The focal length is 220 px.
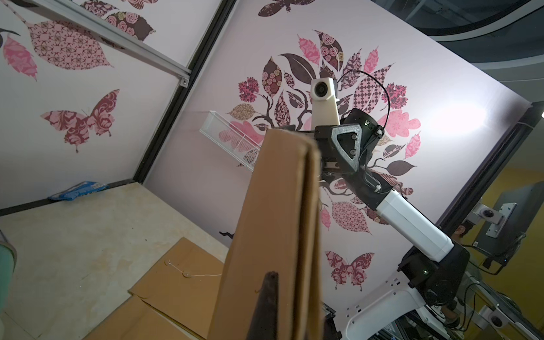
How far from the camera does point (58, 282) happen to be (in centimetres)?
42.4

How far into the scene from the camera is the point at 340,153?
12.05 inches

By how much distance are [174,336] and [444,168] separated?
883 millimetres

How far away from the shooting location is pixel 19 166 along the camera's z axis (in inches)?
19.21

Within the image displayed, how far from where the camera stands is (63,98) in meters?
0.489

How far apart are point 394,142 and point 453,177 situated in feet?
0.730

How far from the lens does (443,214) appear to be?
2.456 ft

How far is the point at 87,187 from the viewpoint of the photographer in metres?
0.636

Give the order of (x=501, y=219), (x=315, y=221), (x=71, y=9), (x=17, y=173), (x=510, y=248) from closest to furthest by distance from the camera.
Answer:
(x=315, y=221) → (x=71, y=9) → (x=17, y=173) → (x=510, y=248) → (x=501, y=219)

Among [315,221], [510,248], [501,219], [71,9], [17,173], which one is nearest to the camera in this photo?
[315,221]

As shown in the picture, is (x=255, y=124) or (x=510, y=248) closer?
(x=510, y=248)

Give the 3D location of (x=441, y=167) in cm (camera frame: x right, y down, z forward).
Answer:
(57.7, -0.9, 72.9)

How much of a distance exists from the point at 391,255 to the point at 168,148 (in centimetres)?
91.0

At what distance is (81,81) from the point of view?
0.504 meters

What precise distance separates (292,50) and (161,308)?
0.785 m

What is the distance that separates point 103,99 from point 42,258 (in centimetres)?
35.8

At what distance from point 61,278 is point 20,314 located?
0.240 ft

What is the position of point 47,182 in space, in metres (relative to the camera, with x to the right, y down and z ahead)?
(-0.556, 0.027, 0.560)

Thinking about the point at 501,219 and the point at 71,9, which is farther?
the point at 501,219

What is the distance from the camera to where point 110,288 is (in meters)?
0.469

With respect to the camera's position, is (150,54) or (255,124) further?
(255,124)

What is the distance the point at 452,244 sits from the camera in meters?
0.435

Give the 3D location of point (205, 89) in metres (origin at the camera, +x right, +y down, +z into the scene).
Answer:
(-0.248, -0.285, 0.818)
